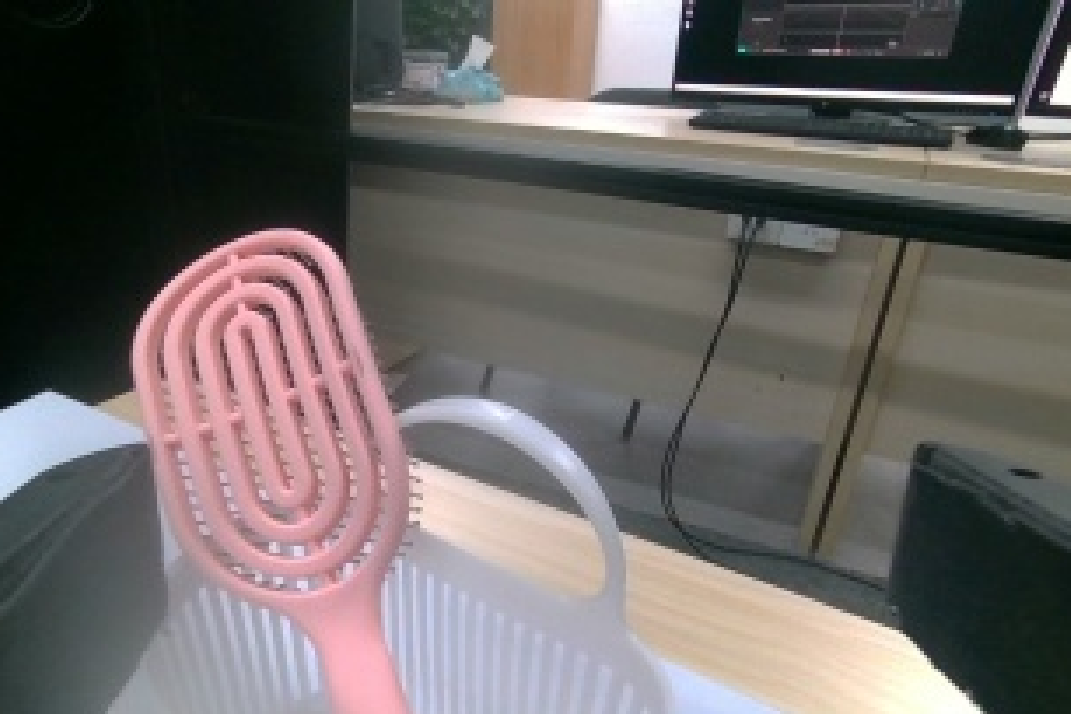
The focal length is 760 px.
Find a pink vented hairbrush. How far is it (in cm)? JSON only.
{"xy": [274, 435], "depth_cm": 22.0}
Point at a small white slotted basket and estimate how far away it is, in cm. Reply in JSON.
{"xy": [537, 687], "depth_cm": 21.9}
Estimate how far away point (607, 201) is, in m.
1.392
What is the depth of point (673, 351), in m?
1.435
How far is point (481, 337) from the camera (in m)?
1.676
